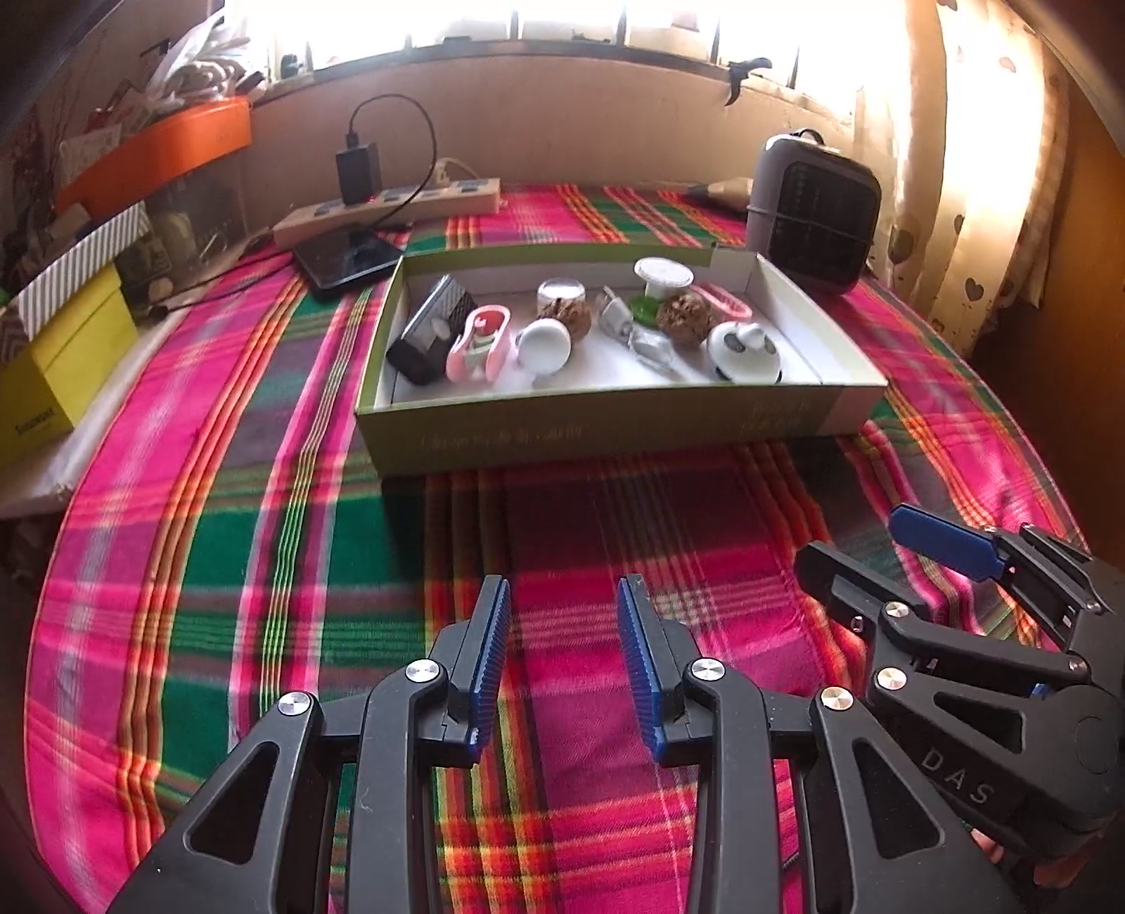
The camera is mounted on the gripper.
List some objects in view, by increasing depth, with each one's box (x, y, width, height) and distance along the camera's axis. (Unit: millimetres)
green cardboard box: [356, 244, 531, 232], 142 mm
white round ball: [516, 318, 56, 58], 193 mm
pink plastic clip: [446, 305, 65, 77], 194 mm
brown pine cone: [539, 299, 54, 44], 203 mm
brown pine cone: [657, 292, 55, 55], 210 mm
pink plastic clip: [691, 283, 61, 40], 238 mm
gray portable speaker: [747, 129, 135, 163], 252 mm
black smartphone: [293, 226, 110, 74], 283 mm
black power adapter: [336, 131, 46, 74], 332 mm
white power strip: [273, 179, 227, 71], 361 mm

